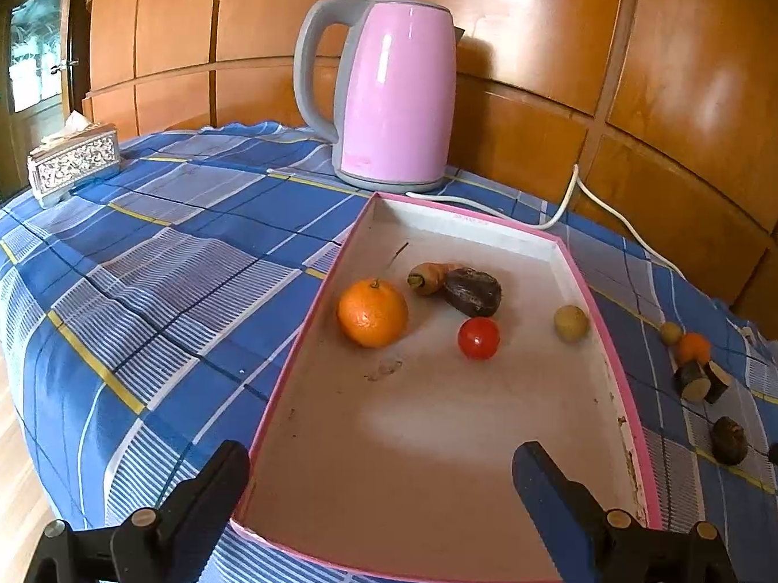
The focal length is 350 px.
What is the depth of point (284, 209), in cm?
32.5
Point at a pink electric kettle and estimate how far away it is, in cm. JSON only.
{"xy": [395, 86], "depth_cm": 29.4}
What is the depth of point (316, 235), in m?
0.29
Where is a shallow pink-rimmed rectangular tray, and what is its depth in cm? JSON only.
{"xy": [621, 396], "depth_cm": 16.8}
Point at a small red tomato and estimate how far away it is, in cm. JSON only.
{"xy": [477, 337], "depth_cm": 19.2}
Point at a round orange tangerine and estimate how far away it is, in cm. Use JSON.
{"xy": [372, 313], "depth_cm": 18.2}
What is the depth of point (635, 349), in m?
0.25
